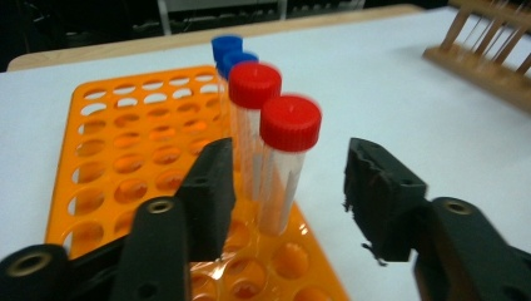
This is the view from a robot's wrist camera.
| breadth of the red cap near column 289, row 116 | 0.019 meters |
